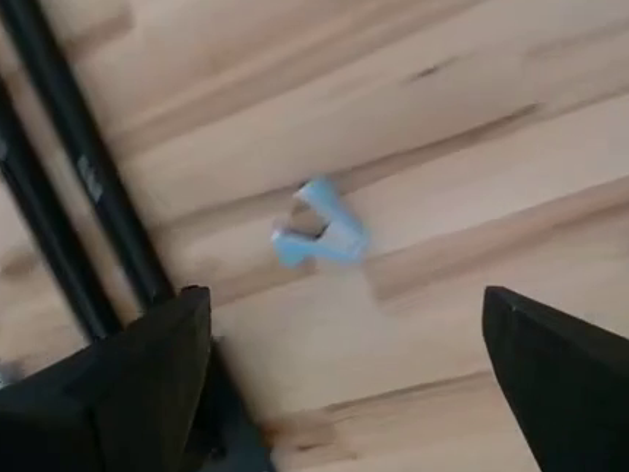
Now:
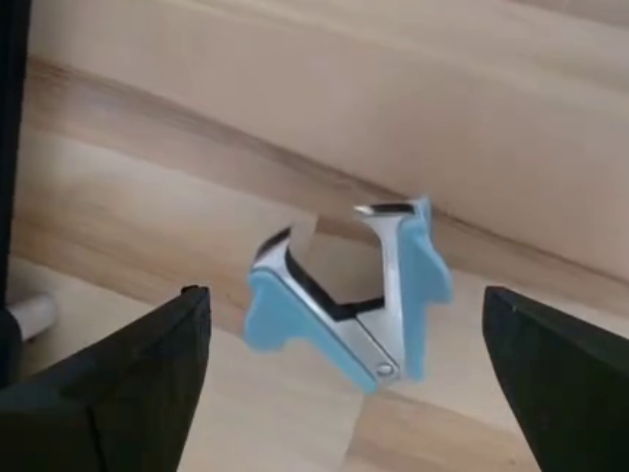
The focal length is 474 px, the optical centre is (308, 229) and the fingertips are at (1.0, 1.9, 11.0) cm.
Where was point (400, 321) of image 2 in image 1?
[341, 223]
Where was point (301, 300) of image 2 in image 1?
[295, 240]
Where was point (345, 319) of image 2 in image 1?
[317, 236]
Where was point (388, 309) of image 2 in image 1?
[331, 223]
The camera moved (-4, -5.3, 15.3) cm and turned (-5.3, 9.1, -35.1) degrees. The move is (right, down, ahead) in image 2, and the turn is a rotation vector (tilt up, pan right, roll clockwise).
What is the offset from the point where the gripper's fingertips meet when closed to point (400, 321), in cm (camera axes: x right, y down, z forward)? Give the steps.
Same point in image 1: (341, 223)
Lens distortion: small
Without the rotation = (341, 223) rotated by (5.3, -9.1, 35.1) degrees = (281, 179)
Shift in y = 179 - 321 = -142 px
Pixels from centre = 179 - 229 = -50 px
Depth = (focal length · move down - pixels from centre · move ahead) / shift = (474 · (-5.3) - (-50) · 15.3) / (-142) = (-2512.2 - (-765)) / (-142) = -1747.2 / (-142) = 12.3 cm
Right of the camera = (x - centre x) · depth / focal length = (400 - 308) · 12.3 / 474 = 2.4 cm
Down from the camera = (y - centre y) · depth / focal length = (321 - 229) · 12.3 / 474 = 2.4 cm
From the fingertips = (right, down, depth) - fingertips = (2.4, 2.4, 12.3) - (1.0, 1.9, 11.0) = (1.4, 0.5, 1.3) cm
Between the fingers? maybe
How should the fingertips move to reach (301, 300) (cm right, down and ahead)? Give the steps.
Same point in image 1: (295, 240)
Lens distortion: small
Without the rotation = (295, 240) rotated by (5.3, -9.1, 35.1) degrees = (232, 166)
Shift in y = 166 - 300 = -134 px
Pixels from centre = 166 - 229 = -63 px
Depth = (focal length · move down - pixels from centre · move ahead) / shift = (474 · (-5.3) - (-63) · 15.3) / (-134) = (-2512.2 - (-963.9)) / (-134) = -1548.3 / (-134) = 11.6 cm
Right of the camera = (x - centre x) · depth / focal length = (301 - 308) · 11.6 / 474 = -0.2 cm
Down from the camera = (y - centre y) · depth / focal length = (300 - 229) · 11.6 / 474 = 1.7 cm
From the fingertips = (right, down, depth) - fingertips = (-0.2, 1.7, 11.6) - (1.0, 1.9, 11.0) = (-1.2, -0.2, 0.6) cm
Between the fingers? maybe
